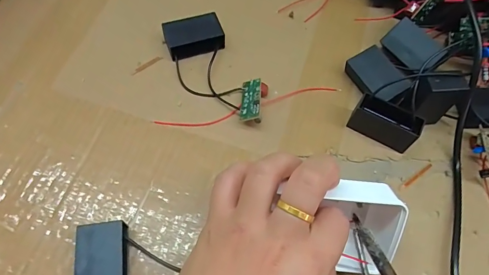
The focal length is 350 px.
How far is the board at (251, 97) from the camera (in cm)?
28.1
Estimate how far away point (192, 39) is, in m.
0.296
